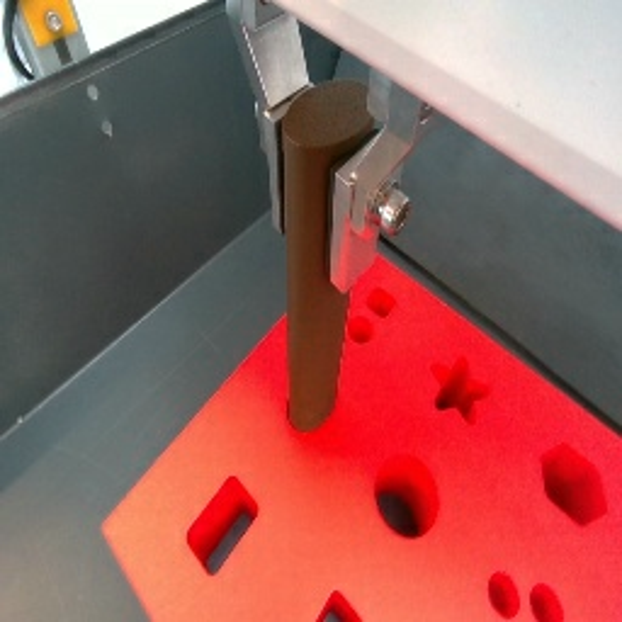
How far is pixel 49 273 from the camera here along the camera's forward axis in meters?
0.273

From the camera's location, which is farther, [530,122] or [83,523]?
[83,523]

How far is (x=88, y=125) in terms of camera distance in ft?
0.867

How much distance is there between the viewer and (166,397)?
29.6cm

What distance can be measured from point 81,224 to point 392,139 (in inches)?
10.08

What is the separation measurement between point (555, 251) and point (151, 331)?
33.4cm

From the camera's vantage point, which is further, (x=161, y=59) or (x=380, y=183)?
(x=161, y=59)

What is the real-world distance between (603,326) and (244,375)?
0.871ft

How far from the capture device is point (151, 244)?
32.1 cm

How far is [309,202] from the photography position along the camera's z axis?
0.121 metres

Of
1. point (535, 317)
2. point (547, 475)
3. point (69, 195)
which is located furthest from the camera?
point (535, 317)

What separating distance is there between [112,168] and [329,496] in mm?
235

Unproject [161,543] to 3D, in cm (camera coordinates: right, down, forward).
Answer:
(-7.5, 9.2, 19.9)

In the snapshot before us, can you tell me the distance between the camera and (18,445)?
27.7 cm

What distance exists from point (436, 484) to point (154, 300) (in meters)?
0.255

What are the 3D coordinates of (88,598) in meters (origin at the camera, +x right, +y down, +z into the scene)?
(-0.132, 0.132, 0.230)

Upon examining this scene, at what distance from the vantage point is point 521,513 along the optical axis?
0.674 ft

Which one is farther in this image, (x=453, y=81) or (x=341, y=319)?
(x=341, y=319)

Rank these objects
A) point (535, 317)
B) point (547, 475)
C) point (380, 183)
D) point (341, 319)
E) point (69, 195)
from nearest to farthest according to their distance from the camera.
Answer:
point (380, 183)
point (341, 319)
point (547, 475)
point (69, 195)
point (535, 317)

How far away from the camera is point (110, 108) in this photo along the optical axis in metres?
0.271

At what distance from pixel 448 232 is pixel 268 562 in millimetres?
258

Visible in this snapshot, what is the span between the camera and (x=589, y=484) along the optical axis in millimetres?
219

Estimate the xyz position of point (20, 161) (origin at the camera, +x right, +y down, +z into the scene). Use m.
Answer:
(-0.183, -0.073, 0.243)
